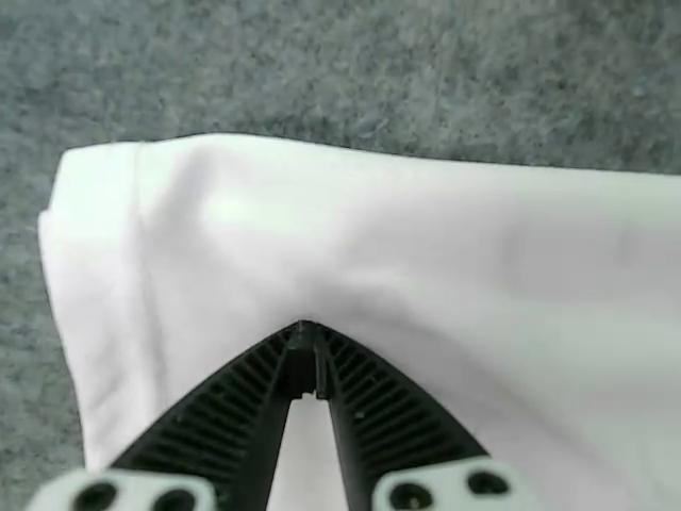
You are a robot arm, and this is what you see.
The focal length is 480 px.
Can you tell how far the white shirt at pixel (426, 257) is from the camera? It's about 4.4 in away.
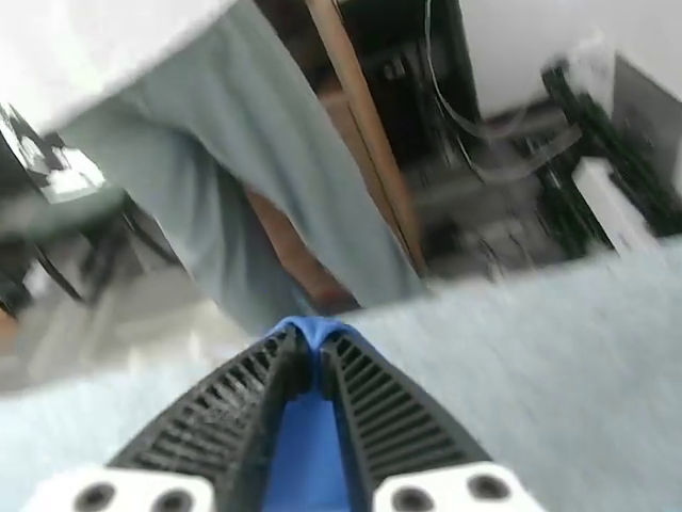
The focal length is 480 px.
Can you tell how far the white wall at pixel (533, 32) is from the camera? It's about 51.7 in away.
